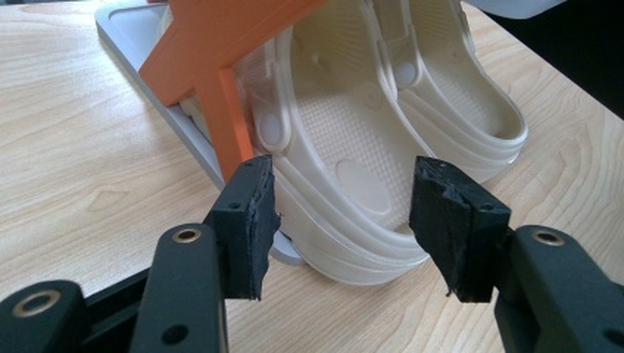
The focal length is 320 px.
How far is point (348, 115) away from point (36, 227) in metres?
0.183

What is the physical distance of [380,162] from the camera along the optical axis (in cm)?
19.3

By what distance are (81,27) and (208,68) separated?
0.587 feet

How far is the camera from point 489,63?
0.422 m

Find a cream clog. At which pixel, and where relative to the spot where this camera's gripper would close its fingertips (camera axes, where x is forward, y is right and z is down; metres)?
(368,133), offset (0.088, 0.026, -0.034)

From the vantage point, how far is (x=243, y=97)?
0.542 ft

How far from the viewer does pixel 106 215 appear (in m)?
0.175

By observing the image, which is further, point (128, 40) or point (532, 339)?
point (128, 40)

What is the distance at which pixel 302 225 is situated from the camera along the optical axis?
16.4 centimetres

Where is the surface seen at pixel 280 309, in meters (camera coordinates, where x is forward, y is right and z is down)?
(0.173, -0.016, 0.073)

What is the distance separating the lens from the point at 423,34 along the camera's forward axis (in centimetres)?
26.6

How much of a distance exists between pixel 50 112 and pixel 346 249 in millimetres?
202

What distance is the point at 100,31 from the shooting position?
0.244 m

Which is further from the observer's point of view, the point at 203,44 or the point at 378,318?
the point at 378,318

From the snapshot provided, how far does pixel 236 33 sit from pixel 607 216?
380 millimetres

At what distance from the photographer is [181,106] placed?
211 mm

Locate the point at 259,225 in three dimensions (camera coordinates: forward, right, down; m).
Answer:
(0.083, -0.013, 0.013)

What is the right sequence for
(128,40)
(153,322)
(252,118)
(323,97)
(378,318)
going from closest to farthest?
(153,322) → (252,118) → (378,318) → (323,97) → (128,40)
